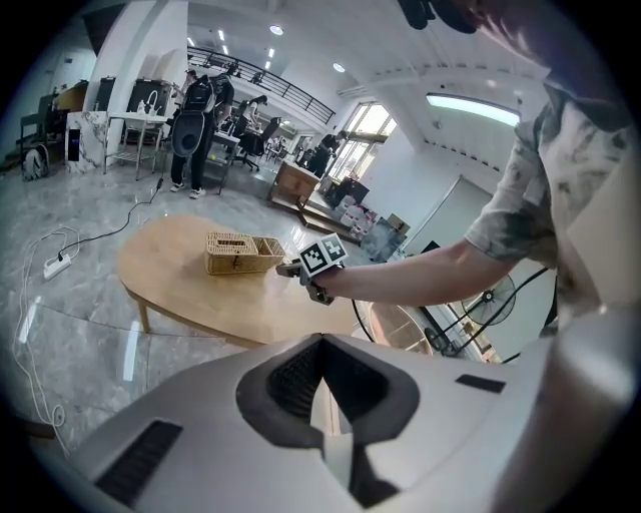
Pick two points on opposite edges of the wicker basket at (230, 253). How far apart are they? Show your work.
Real span ~ 14.7 cm
Opposite edges: (244, 234), (244, 272)
Span in pixels = 272 - 234 = 38 px
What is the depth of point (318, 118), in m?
5.51
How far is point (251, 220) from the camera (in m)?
1.86
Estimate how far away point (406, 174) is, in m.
3.24
